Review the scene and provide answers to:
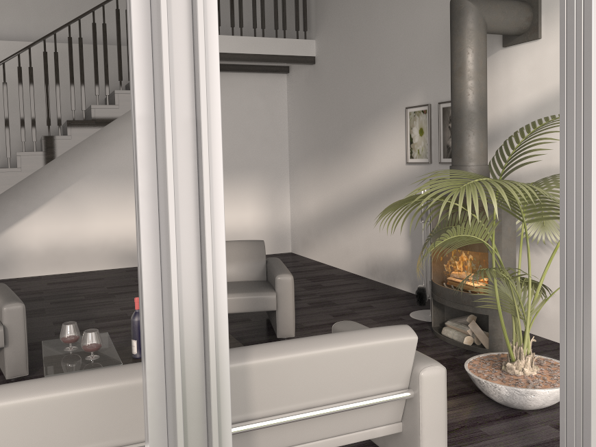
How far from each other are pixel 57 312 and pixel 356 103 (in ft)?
13.1

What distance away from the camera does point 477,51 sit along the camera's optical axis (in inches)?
174

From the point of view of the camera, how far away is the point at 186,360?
5.66 feet

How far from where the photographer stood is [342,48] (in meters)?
7.35

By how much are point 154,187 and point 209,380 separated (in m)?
0.56

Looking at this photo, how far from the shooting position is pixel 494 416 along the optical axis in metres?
3.43

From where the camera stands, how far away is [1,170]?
6.62 meters

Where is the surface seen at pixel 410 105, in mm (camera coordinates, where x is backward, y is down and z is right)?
(-6171, -1209, 1140)

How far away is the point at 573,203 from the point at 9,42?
283 inches

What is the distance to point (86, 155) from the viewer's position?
790 cm

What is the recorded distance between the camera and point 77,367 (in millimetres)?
3282

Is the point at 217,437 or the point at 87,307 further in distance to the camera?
the point at 87,307

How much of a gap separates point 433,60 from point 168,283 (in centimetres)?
473

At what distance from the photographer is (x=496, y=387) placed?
3.40 m

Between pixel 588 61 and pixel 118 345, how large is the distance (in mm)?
3905

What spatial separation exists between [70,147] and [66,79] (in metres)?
1.34

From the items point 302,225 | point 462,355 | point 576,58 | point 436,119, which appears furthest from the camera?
point 302,225

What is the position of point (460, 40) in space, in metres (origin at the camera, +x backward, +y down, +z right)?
(-4.44, -1.34, 1.19)

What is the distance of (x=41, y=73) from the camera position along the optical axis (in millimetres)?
7584

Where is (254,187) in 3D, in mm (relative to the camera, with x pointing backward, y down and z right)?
(-8914, -536, -642)

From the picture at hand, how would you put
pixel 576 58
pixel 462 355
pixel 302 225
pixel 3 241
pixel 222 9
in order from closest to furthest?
pixel 576 58 < pixel 462 355 < pixel 3 241 < pixel 302 225 < pixel 222 9

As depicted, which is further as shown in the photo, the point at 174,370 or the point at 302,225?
the point at 302,225

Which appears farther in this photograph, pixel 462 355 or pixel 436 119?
pixel 436 119
